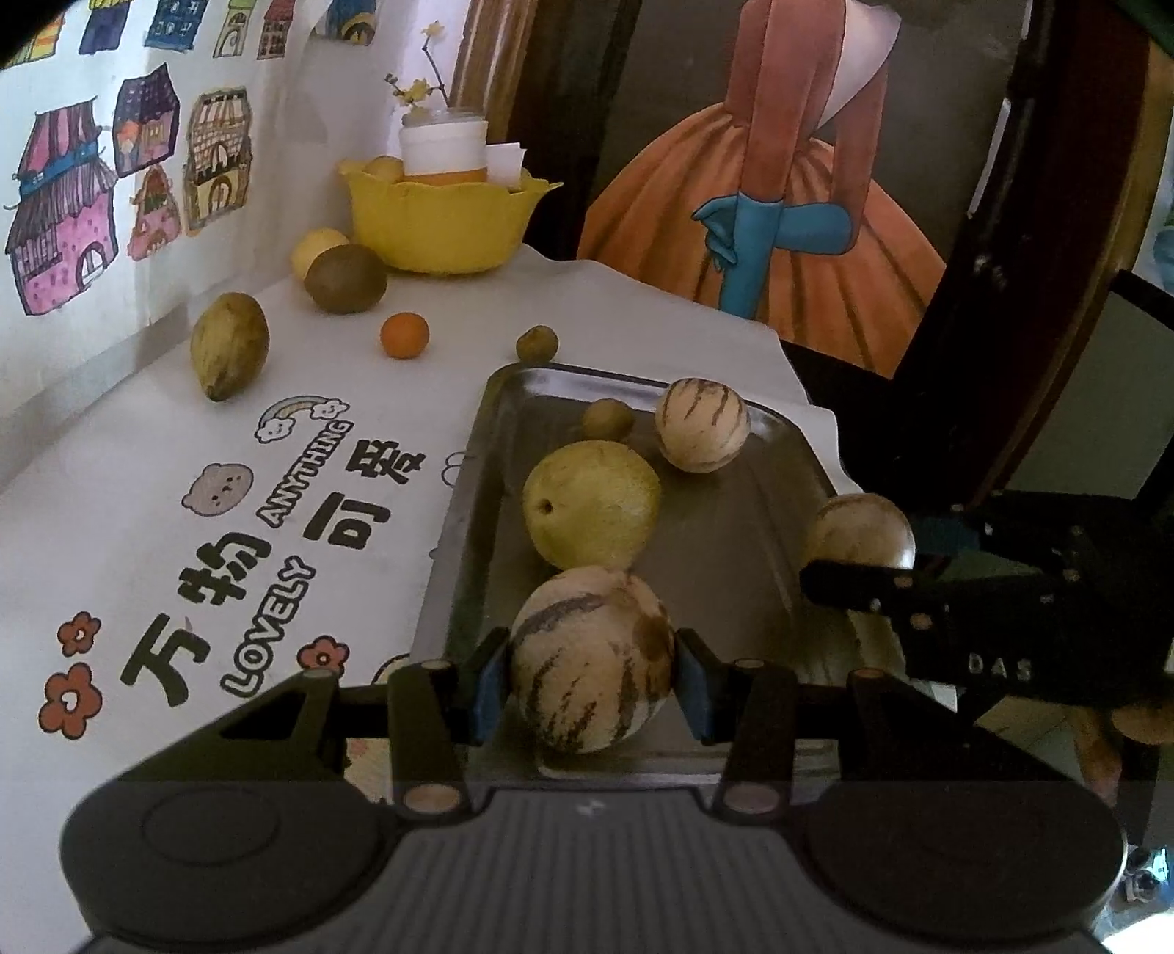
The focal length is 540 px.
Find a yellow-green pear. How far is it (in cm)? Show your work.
Position in the image: (591, 503)
Edges: (522, 507), (659, 503)
Size in pixels = √((659 − 522)² + (507 − 503)²) = 137 px
Physical size ≈ 5.2 cm
Distance from the camera = focal length × physical size ÷ size in pixels = 540 × 5.2 ÷ 137 = 20.5 cm
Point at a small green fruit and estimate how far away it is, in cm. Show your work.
Position in the image: (608, 418)
Edges: (582, 418), (634, 421)
Size in pixels = √((634 − 582)² + (421 − 418)²) = 52 px
Physical size ≈ 2.8 cm
Distance from the camera = focal length × physical size ÷ size in pixels = 540 × 2.8 ÷ 52 = 29.1 cm
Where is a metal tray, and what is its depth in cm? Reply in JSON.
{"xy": [741, 528], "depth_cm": 27.2}
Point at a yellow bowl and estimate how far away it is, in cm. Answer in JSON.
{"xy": [440, 227], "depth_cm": 40.4}
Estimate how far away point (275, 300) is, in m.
0.366
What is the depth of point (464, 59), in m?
0.434
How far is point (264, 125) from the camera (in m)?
0.279
